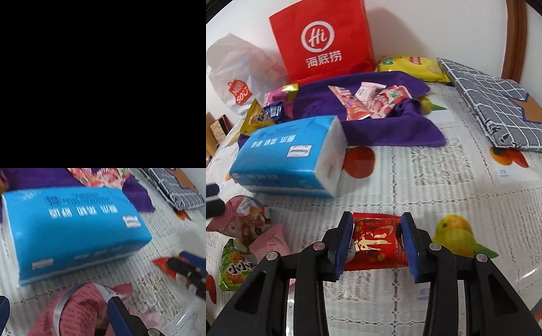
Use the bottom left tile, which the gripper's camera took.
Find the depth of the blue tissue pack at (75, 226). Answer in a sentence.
The depth is 0.151m.

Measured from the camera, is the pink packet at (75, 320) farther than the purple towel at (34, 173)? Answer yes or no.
no

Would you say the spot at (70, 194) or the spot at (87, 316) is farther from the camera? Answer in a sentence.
The spot at (70, 194) sits farther back.

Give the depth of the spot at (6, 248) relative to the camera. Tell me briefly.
0.167m, roughly.

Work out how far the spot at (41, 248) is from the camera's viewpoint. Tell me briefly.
Looks like 0.128m.

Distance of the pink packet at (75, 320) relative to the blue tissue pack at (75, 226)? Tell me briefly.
Just about 0.082m.

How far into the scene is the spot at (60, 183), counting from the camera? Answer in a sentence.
I'd say 0.262m.

